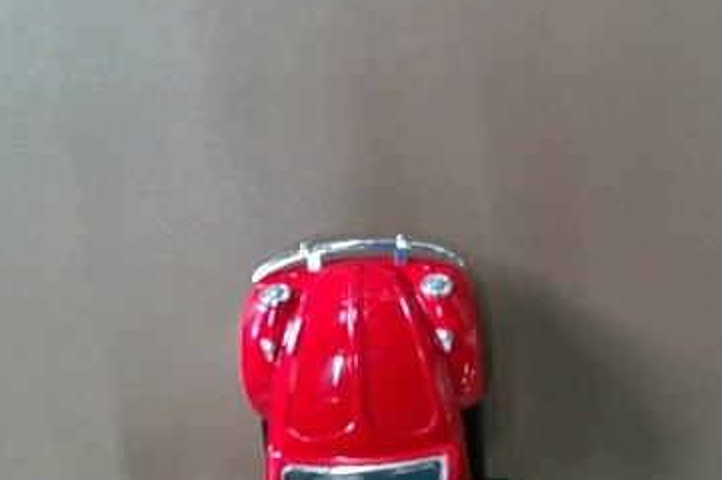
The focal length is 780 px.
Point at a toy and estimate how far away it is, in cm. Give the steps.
Position in the image: (361, 477)
Edges: (266, 469), (468, 466)
Size in pixels = sqrt((468 - 266)**2 + (469 - 466)**2) = 202 px
True size ~ 3.6 cm
Distance from the camera = focal length * true size / size in pixels = 780 * 3.6 / 202 = 13.9 cm
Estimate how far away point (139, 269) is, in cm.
16.3
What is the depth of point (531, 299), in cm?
16.6
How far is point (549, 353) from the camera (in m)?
0.17
